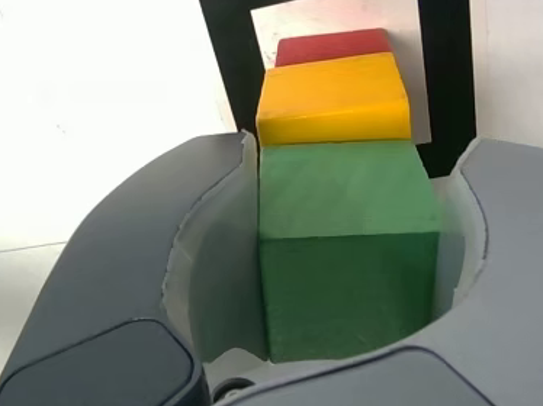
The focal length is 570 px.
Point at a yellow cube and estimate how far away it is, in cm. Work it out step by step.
Location: (357, 110)
Edges: (259, 103), (405, 95)
Size in pixels = √((405 − 259)² + (103 − 95)²) = 146 px
True size ≈ 3.9 cm
Distance from the camera = focal length × true size / size in pixels = 570 × 3.9 / 146 = 15.2 cm
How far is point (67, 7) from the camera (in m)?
0.221
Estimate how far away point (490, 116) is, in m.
0.230
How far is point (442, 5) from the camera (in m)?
0.208
